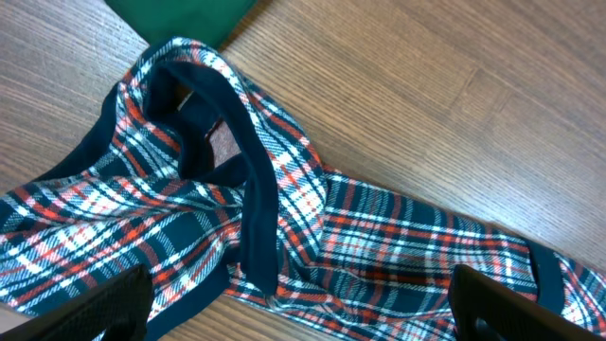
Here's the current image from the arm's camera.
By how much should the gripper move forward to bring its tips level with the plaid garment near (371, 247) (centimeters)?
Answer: 11.4 cm
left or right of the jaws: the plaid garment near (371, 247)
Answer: right
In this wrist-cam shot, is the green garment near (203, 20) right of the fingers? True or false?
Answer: false
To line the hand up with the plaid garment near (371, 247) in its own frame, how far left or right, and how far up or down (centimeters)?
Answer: right 5.3 cm, down 8.3 cm
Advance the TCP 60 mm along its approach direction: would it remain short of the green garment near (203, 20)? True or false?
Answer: true
